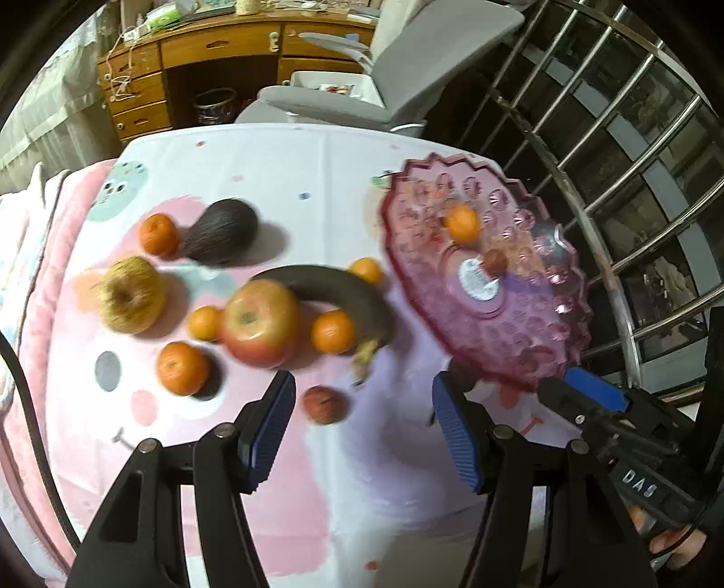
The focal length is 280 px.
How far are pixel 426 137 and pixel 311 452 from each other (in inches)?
37.93

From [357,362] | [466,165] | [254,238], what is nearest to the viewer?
[357,362]

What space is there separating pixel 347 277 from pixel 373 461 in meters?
0.158

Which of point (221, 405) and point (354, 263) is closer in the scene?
point (221, 405)

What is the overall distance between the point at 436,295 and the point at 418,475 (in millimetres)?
177

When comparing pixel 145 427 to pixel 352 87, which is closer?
pixel 145 427

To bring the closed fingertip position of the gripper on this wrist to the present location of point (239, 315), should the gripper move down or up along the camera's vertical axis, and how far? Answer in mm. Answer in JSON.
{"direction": "up", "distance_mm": 29}

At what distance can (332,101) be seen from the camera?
1.201ft

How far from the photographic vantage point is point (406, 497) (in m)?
0.205

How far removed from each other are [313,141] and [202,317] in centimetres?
28.5

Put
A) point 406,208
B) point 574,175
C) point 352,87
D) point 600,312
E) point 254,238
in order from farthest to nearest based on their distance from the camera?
point 352,87 > point 574,175 > point 600,312 > point 406,208 > point 254,238

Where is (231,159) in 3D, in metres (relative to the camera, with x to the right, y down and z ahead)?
(-0.168, -0.193, 0.298)

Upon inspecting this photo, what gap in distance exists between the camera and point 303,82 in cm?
64.9

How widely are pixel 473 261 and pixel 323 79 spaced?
78.5 cm

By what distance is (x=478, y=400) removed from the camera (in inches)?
9.95

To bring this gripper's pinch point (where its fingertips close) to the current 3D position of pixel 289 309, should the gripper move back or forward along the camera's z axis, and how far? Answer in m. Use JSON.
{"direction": "forward", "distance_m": 0.062}

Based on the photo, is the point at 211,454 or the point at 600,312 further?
the point at 600,312

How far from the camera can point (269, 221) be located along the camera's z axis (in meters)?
0.275

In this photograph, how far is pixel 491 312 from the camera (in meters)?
0.291

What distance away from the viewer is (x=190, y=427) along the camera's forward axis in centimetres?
18.8

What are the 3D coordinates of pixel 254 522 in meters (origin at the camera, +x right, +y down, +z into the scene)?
(-0.089, 0.181, 0.170)

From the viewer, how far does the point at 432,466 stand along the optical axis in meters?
0.220

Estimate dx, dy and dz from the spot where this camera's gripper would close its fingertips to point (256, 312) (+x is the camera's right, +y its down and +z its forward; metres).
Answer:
(-0.072, -0.031, 0.054)

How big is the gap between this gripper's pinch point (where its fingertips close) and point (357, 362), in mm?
39

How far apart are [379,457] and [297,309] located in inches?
5.62

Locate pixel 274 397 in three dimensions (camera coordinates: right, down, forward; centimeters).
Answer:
(-3.2, 3.3, 9.6)

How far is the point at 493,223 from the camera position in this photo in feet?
1.055
